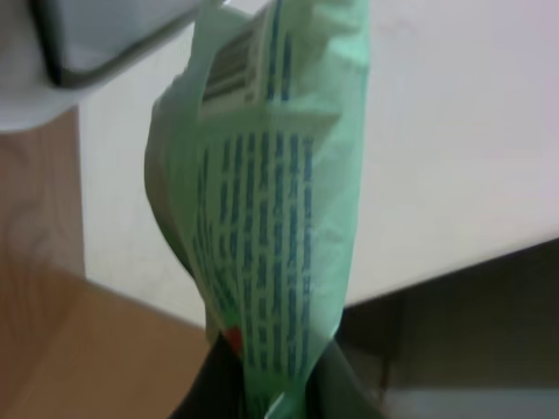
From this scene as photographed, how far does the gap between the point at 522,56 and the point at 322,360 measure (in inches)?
6.83

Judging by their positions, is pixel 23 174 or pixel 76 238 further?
pixel 76 238

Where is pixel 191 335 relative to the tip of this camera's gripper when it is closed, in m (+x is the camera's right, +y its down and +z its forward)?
(-0.187, 0.240, 0.719)

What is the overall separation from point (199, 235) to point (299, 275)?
2.1 centimetres

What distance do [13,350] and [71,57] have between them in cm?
53.8

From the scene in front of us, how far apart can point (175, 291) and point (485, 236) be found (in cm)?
51.5

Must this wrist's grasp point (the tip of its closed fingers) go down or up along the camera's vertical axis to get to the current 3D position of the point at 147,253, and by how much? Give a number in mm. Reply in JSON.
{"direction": "down", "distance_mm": 28}

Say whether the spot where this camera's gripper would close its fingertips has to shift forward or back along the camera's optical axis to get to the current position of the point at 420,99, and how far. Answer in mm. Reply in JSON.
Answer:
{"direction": "forward", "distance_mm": 107}

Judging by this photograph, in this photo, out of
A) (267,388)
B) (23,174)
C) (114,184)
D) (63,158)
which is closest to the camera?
(267,388)

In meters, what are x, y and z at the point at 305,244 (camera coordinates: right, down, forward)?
(0.004, 0.006, 0.066)

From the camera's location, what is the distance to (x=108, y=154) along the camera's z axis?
0.333 meters

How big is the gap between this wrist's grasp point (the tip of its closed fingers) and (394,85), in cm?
15.7

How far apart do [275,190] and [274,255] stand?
0.011 metres

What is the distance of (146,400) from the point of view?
2.402ft

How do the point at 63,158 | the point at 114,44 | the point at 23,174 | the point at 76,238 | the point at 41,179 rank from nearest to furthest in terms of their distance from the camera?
1. the point at 114,44
2. the point at 23,174
3. the point at 41,179
4. the point at 63,158
5. the point at 76,238

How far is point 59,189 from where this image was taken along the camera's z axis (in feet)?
1.167

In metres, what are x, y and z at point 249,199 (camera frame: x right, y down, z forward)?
(-0.005, -0.002, 0.067)

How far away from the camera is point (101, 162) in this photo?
350 millimetres

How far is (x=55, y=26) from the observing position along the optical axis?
0.075 metres

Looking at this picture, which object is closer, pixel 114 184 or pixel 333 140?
pixel 333 140

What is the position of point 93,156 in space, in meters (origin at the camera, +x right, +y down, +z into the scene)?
(-0.174, -0.050, 0.345)

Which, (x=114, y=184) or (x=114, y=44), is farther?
(x=114, y=184)

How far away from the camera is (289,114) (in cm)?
6.6

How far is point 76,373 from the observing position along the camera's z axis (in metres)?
0.702

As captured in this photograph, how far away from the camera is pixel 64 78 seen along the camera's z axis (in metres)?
0.092

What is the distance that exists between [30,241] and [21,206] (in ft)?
0.252

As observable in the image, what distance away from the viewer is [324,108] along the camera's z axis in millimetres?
67
